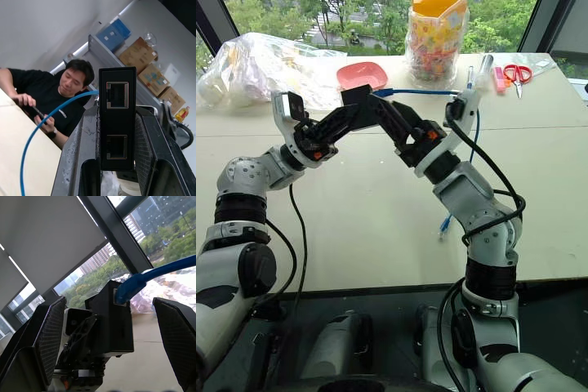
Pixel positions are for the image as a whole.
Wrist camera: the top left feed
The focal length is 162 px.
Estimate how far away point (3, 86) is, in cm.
78.6
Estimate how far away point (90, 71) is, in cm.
101.4
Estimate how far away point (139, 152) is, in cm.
7.7
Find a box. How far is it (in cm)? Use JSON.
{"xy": [116, 118], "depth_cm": 8.8}
